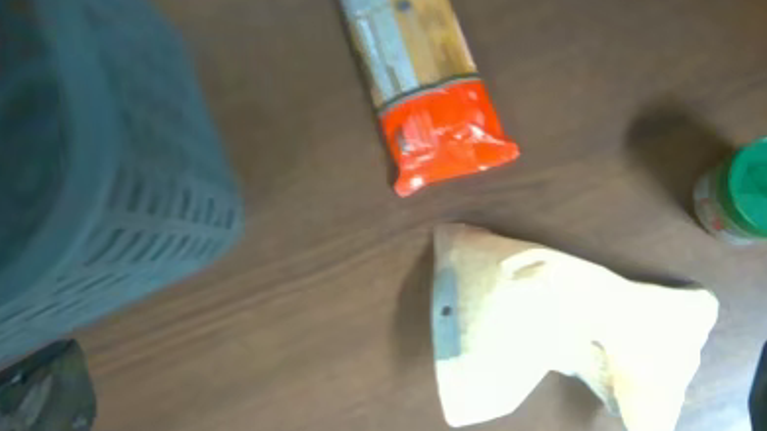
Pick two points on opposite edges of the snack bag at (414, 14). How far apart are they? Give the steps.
Actual span ≈ 8.7 cm
Edge pixels: (352, 40), (448, 0)
Apparent span = √((448 − 352)² + (40 − 0)²) = 104 px
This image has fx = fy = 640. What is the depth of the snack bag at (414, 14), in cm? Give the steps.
Depth = focal length × actual span ÷ apparent span = 640 × 8.7 ÷ 104 = 53.5 cm
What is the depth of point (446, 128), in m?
0.50
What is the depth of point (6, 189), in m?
0.53
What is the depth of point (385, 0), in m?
0.53
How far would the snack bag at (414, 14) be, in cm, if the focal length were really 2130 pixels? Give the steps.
Depth = focal length × actual span ÷ apparent span = 2130 × 8.7 ÷ 104 = 178.2 cm
